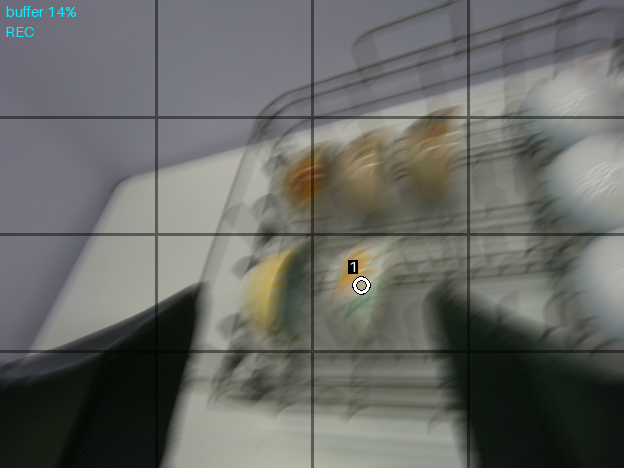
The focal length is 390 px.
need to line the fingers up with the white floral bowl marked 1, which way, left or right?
Right

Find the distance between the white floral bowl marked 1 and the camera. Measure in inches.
14.6 in

